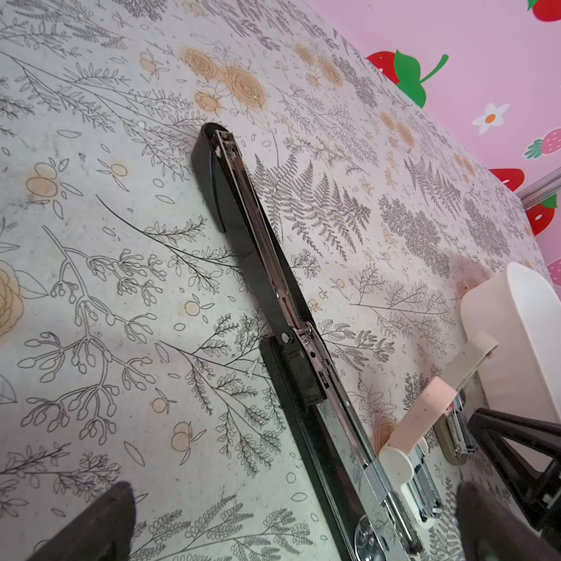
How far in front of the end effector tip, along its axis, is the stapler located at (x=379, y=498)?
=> 6.1 centimetres
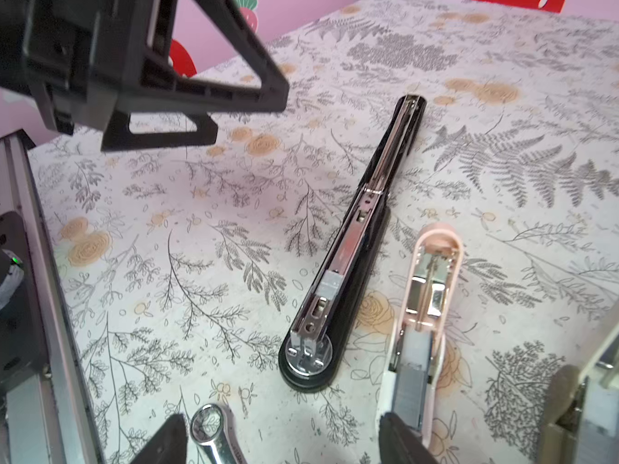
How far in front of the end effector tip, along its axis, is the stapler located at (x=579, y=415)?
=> 3.2 centimetres
